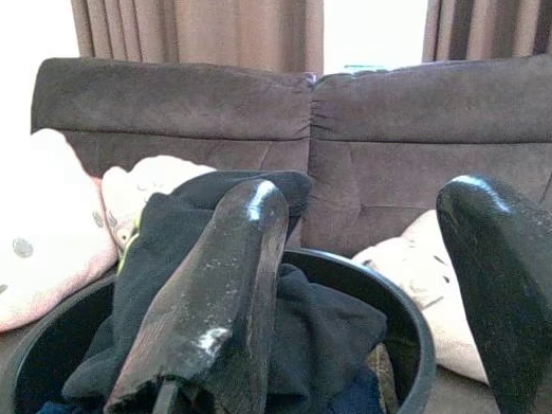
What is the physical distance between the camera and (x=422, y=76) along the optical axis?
1064 mm

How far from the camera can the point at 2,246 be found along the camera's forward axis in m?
0.782

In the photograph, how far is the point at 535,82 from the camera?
38.88 inches

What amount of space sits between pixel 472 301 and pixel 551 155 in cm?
109.5

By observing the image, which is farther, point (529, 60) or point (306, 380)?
point (529, 60)

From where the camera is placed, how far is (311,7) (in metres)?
1.242

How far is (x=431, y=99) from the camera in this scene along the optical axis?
40.94 inches

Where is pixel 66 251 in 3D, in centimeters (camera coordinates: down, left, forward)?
(8.8, 41.2, 86.5)

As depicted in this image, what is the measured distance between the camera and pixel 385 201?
1.023 metres

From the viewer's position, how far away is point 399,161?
1.041 meters

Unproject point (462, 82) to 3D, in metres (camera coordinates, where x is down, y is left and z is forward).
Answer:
(-0.307, -0.460, 1.029)

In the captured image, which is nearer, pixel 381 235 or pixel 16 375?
pixel 16 375

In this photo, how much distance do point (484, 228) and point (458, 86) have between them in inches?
42.56

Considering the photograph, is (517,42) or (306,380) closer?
(306,380)

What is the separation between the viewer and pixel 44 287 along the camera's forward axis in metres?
0.817

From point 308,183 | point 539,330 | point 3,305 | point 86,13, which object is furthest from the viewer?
point 86,13

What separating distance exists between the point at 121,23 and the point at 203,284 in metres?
1.603

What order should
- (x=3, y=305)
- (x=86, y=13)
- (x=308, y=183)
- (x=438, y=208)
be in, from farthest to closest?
(x=86, y=13), (x=3, y=305), (x=308, y=183), (x=438, y=208)

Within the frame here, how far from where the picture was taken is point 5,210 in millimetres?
812

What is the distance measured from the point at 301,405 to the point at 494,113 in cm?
95.1

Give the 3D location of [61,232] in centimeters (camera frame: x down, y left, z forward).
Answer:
(5.1, 42.3, 87.1)

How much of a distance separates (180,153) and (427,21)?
79.7cm

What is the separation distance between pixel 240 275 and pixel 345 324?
26.1 cm
